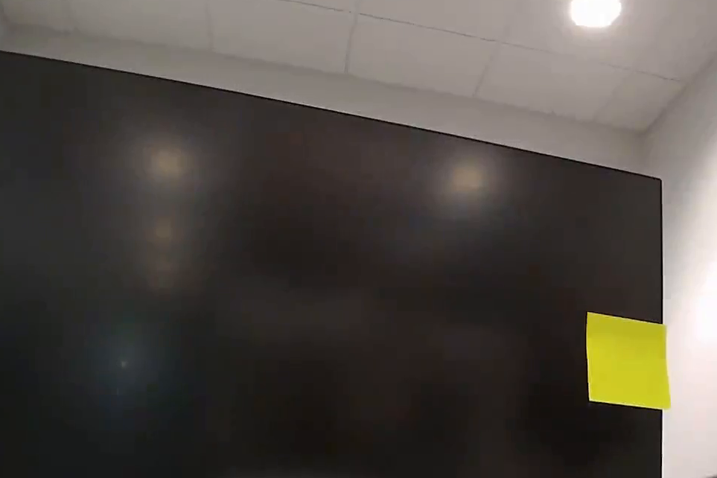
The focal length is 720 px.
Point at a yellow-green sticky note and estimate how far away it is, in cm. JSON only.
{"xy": [625, 349], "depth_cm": 60.0}
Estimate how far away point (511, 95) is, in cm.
339.4
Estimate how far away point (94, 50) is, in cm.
315.0
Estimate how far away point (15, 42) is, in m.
3.072
